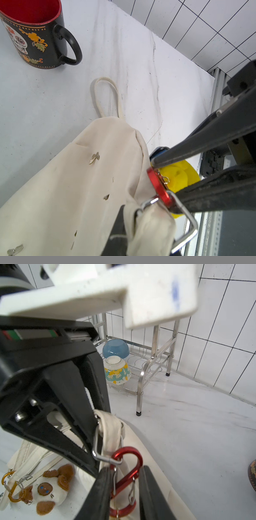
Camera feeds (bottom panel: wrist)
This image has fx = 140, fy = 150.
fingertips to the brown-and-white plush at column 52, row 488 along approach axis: 107 millimeters
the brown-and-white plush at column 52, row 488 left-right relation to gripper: left
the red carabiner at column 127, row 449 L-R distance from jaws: right by 1 millimeter
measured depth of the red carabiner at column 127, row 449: 91 millimeters
